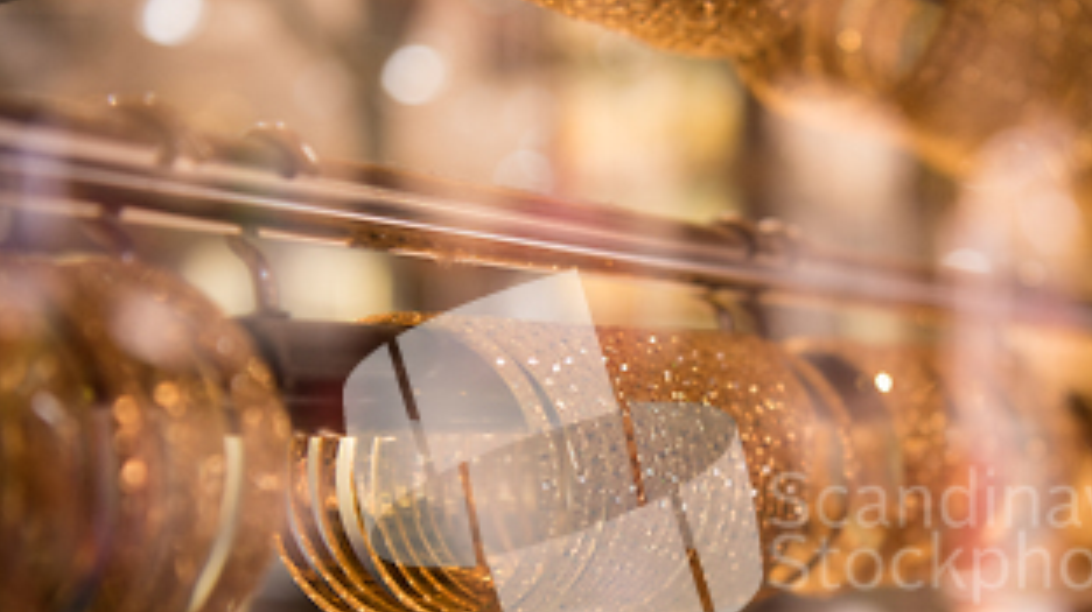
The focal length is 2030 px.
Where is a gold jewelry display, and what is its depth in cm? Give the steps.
Position in the image: (544, 498)
Opposite edges: (285, 554), (831, 421)
Span in the image = sqrt((831 - 285)**2 + (554 - 421)**2) = 562 px
Real span ~ 13.0 cm
Depth = focal length * real span / span in the image = 2030 * 13.0 / 562 = 47.0 cm
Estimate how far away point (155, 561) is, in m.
0.387
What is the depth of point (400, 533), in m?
0.444
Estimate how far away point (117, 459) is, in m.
0.380
